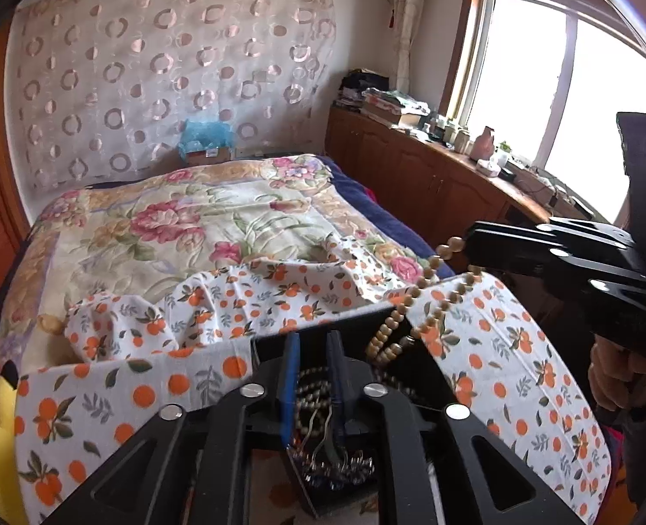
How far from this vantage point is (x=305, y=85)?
5.432ft

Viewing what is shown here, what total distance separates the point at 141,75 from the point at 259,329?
67.01 inches

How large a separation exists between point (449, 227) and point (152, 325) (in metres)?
1.40

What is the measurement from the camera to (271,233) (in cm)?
82.6

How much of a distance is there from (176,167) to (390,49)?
1.84m

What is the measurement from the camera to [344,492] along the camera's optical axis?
0.14m

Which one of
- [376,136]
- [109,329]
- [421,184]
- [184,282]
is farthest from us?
[376,136]

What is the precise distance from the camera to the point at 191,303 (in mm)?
542

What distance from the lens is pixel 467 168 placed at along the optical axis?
3.778 ft

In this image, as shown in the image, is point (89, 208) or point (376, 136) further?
point (376, 136)

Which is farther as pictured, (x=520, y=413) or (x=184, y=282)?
(x=184, y=282)

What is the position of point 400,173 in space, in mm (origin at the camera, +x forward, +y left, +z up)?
(1532, -480, 549)

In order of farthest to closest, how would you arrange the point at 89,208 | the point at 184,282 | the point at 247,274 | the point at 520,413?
the point at 89,208 > the point at 247,274 > the point at 184,282 > the point at 520,413

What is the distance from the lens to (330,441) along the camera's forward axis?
164mm

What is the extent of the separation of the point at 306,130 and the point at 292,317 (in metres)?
1.77

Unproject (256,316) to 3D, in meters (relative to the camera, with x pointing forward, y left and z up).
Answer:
(0.569, 0.147, -0.119)

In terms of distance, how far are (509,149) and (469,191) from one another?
453 millimetres

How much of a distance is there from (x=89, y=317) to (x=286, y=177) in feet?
3.26

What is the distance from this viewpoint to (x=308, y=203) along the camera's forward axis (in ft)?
3.36

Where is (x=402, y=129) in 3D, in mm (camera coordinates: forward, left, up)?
(1477, -500, 838)

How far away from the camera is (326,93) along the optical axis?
179.2 cm

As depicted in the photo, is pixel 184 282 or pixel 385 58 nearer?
pixel 184 282

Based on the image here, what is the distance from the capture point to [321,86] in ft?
5.68
